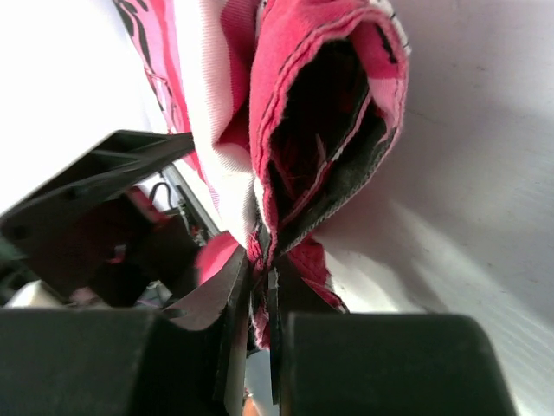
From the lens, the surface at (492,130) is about 10.8 cm away.
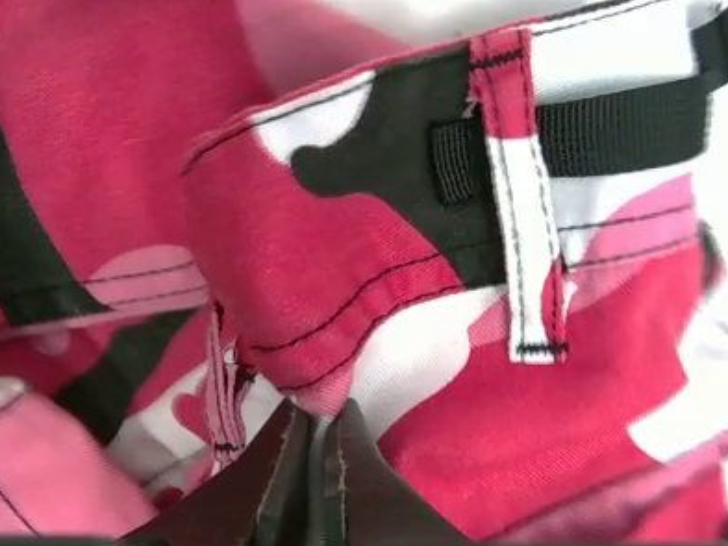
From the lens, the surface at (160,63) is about 14.9 cm away.
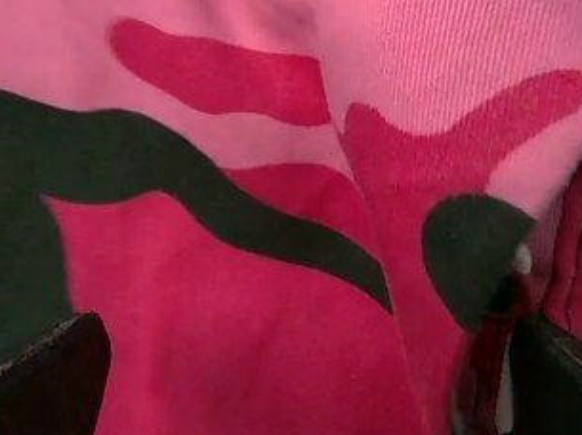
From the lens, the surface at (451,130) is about 10.9 cm away.
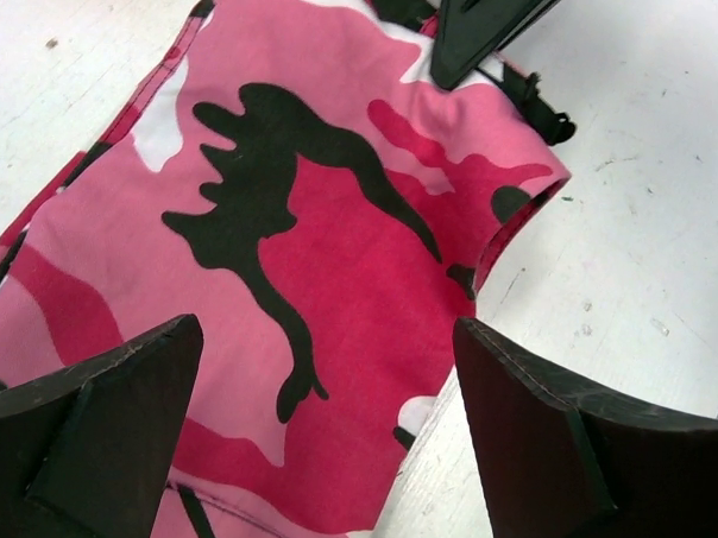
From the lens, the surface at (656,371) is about 30.0 cm away.
